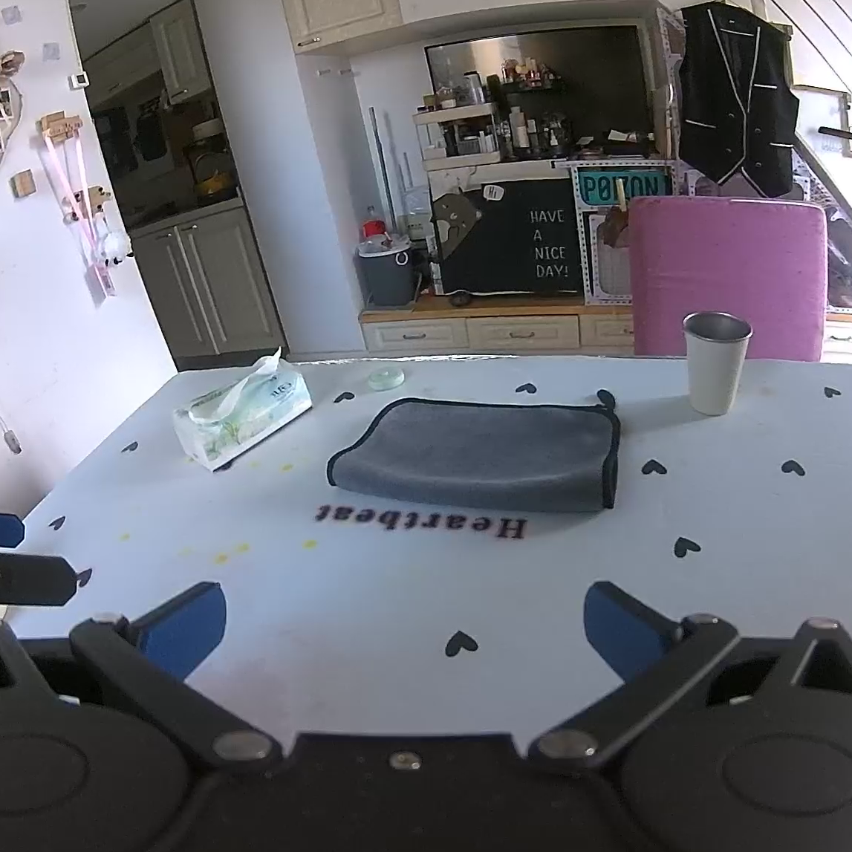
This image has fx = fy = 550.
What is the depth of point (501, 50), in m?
1.965
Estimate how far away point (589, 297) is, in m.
2.154
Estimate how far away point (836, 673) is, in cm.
6.4
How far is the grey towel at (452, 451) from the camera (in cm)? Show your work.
True span: about 30.2 cm
Edges: (342, 451), (617, 451)
Apparent span = 617 - 342 = 275 px
Distance = focal length * true span / apparent span = 550 * 30.2 / 275 = 60.4 cm
